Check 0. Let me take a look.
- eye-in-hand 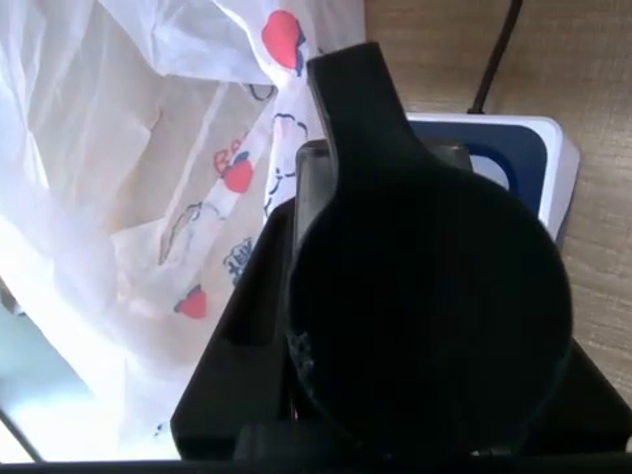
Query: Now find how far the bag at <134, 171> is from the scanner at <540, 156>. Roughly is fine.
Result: Approximately 33 cm
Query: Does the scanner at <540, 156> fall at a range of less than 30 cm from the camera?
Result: Yes
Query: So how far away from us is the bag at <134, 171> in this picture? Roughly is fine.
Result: Approximately 37 cm
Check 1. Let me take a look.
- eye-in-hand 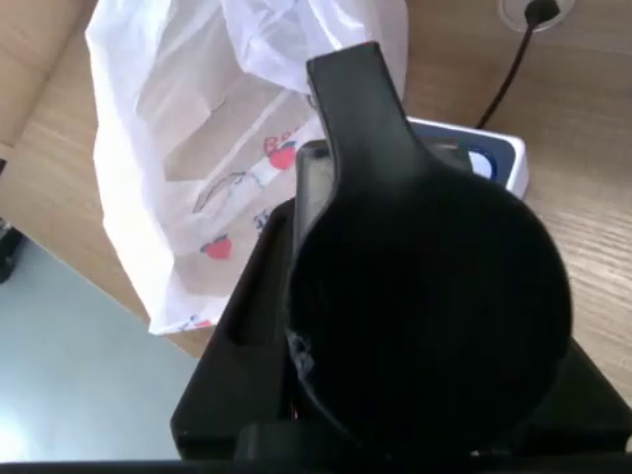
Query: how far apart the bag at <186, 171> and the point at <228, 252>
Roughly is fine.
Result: Approximately 11 cm
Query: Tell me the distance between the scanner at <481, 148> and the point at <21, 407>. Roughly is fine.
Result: Approximately 182 cm
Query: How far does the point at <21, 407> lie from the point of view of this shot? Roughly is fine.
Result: Approximately 153 cm
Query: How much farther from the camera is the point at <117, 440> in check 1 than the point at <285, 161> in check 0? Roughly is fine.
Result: 114 cm
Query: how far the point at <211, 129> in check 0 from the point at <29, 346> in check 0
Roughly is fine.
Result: Approximately 221 cm
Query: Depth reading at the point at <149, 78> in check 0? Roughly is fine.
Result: Approximately 33 cm
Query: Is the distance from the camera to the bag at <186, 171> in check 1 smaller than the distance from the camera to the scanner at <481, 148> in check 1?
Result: No
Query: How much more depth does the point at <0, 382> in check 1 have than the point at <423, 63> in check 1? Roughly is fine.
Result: Approximately 123 cm
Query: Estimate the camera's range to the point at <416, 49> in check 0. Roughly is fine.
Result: Approximately 24 cm
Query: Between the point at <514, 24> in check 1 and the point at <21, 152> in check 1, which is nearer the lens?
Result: The point at <514, 24> in check 1
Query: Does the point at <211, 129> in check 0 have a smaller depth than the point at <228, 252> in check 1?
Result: Yes
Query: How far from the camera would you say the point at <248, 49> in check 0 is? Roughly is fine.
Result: Approximately 29 cm
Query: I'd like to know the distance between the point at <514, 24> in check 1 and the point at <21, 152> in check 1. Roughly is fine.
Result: Approximately 61 cm
